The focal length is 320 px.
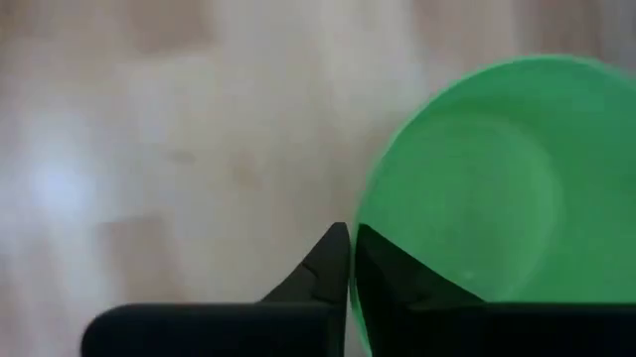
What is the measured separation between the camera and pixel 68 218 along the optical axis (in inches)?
6.77

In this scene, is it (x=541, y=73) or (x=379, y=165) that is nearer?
(x=541, y=73)

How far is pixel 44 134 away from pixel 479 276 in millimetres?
231

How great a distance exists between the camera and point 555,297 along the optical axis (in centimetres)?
13.8

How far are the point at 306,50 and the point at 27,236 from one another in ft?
0.596

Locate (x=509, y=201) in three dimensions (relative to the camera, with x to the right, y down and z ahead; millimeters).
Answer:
(85, 8, 143)

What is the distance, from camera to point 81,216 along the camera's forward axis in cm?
17.1

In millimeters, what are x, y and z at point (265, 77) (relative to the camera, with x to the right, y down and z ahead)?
(-25, -50, 154)

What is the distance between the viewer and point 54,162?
0.169 metres

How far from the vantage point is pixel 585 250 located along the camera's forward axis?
135 mm

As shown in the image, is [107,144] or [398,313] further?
[107,144]

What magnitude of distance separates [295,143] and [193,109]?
54 millimetres

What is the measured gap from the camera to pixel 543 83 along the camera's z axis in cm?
11.6

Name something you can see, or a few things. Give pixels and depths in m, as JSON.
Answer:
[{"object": "green bowl", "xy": [477, 188], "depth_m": 0.142}]

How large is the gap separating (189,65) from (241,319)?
15.2 cm

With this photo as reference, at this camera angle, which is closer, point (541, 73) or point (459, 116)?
point (541, 73)

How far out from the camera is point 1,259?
178 millimetres

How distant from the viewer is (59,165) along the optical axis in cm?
16.9
